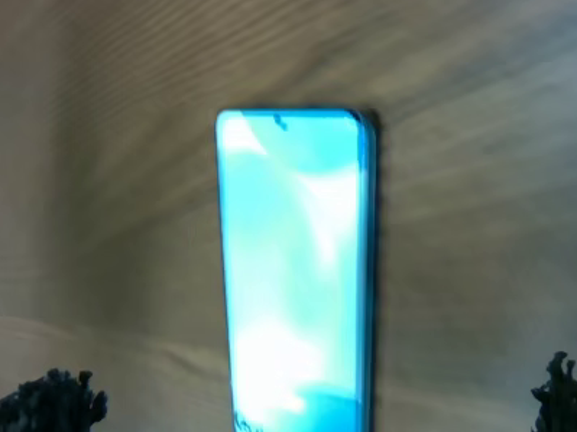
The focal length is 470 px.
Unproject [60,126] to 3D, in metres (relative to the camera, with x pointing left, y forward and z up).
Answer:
(0.149, 0.318, 0.059)

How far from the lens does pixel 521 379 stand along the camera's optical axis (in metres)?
0.134

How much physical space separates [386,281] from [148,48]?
0.163m

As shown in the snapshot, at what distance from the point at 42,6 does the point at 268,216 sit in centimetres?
23.1

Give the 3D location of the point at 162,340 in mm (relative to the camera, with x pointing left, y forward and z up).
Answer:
(73, 276, -73)

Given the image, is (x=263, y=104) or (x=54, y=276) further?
(x=54, y=276)

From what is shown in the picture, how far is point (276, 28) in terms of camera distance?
6.94 inches

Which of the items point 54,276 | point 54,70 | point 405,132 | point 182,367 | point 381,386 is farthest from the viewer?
point 54,276

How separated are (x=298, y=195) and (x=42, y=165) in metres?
0.257

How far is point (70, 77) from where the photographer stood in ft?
0.975

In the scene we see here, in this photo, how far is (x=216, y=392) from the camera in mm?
248

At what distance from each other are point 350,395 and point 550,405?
9.1cm

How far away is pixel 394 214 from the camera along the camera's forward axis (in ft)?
0.509

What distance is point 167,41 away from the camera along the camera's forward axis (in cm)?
22.4

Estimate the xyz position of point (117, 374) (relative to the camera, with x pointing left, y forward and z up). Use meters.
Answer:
(0.117, 0.327, -0.110)

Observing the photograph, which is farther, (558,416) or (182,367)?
(182,367)

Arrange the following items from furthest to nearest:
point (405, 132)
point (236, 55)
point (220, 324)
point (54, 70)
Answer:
point (54, 70) > point (220, 324) > point (236, 55) > point (405, 132)

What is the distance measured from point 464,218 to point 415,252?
2.1 cm

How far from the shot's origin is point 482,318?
140 millimetres

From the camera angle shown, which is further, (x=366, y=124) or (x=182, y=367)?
(x=182, y=367)

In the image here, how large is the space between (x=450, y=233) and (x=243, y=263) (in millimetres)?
91

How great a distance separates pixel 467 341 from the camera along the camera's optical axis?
0.144 meters

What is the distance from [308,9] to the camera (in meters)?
0.165
